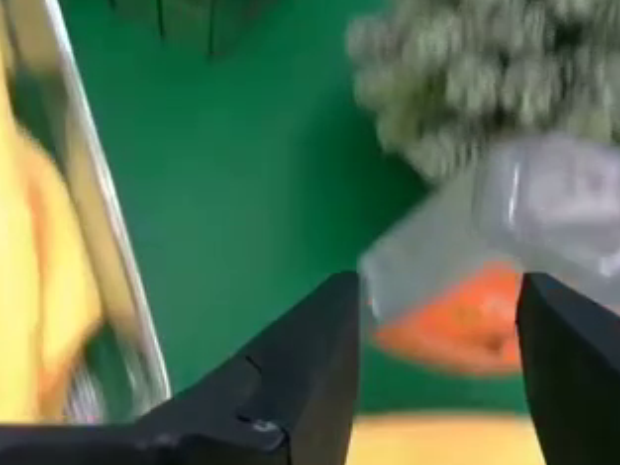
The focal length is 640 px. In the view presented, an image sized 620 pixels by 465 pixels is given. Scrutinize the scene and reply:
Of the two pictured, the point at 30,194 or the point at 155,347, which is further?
the point at 30,194

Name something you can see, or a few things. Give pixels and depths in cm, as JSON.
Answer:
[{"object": "small packet", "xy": [555, 246], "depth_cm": 17.4}]

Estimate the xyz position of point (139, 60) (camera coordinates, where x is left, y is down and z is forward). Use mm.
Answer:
(82, -84, 314)

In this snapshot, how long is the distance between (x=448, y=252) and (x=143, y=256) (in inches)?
5.56

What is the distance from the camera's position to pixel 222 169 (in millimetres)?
309

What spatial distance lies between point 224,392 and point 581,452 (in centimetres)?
4.5

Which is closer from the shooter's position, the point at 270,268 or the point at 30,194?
the point at 30,194

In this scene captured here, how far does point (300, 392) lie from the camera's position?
0.067 m

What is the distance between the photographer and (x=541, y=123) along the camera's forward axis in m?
0.215

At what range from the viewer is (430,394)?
0.302 metres

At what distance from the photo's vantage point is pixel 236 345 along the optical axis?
0.287 metres

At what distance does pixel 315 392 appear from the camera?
7.0 cm

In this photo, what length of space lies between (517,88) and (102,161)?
0.449ft

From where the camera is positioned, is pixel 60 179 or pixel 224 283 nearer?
pixel 60 179

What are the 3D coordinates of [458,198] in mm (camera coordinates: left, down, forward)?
(-48, -11, 205)

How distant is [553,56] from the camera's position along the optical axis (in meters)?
0.224

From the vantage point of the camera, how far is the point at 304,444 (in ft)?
0.219

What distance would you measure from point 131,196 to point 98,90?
0.055 m
